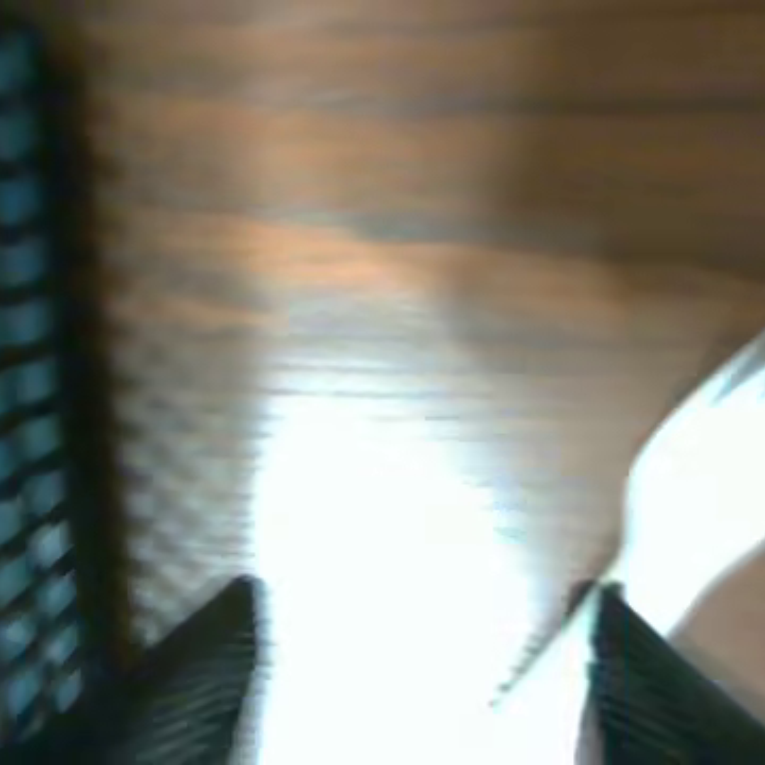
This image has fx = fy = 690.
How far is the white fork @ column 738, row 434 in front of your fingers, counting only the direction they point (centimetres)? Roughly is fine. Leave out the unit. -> 6
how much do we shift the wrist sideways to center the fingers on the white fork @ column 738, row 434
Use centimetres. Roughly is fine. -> 7 right
